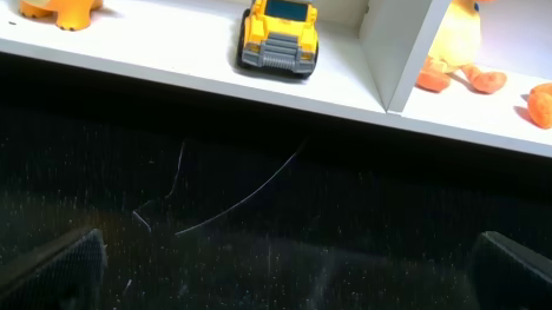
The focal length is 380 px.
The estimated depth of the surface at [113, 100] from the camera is 16 in.
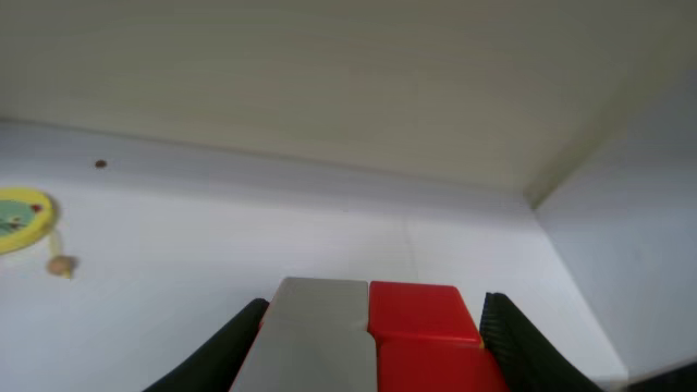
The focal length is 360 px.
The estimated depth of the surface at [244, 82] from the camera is 11 in.
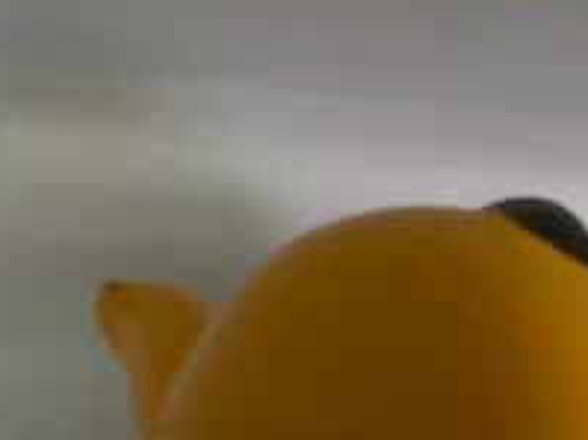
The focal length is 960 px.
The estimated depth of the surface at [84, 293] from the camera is 8 in.
